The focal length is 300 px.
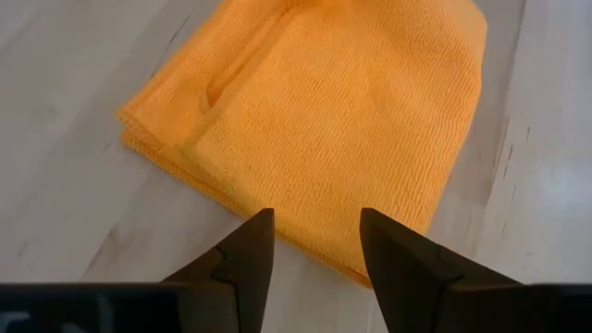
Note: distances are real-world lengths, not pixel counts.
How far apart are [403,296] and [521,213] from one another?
0.528ft

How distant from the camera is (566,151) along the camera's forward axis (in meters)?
0.21

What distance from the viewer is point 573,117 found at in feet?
0.71

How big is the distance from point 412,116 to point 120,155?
0.502ft

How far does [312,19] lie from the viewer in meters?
0.18

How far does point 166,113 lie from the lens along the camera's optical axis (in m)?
0.15

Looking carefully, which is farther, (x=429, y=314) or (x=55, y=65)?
(x=55, y=65)

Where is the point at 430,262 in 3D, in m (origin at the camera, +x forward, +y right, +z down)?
(0.067, 0.030, 0.021)

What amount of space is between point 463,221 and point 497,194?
0.03 m

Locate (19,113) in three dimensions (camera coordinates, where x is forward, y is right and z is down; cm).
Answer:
(14.7, -13.6, -2.7)

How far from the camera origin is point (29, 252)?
0.13 meters

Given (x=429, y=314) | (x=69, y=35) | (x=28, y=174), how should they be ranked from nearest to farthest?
1. (x=429, y=314)
2. (x=28, y=174)
3. (x=69, y=35)

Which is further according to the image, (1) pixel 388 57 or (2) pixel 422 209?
(1) pixel 388 57

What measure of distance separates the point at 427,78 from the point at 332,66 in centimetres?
5.4

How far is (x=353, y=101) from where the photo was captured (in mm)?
165

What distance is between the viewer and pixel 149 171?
0.495 feet

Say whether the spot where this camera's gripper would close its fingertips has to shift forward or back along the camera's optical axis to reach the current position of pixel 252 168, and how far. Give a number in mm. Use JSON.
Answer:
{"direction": "forward", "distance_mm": 36}

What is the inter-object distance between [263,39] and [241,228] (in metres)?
0.13

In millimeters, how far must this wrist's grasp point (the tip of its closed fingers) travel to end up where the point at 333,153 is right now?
54

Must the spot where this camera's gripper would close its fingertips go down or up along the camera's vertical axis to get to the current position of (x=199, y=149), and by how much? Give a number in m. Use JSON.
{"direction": "up", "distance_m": 0.027}

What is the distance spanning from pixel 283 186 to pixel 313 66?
0.235 feet

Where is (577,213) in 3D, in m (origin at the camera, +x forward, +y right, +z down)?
(0.194, 0.184, 0.029)

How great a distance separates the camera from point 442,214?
0.577 ft

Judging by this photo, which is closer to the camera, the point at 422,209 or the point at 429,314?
the point at 429,314

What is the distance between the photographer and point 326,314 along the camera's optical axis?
148 mm

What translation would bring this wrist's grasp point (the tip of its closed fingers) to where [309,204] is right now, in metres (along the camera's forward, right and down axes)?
(0.037, -0.004, -0.001)

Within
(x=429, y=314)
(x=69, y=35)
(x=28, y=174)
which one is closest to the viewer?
(x=429, y=314)
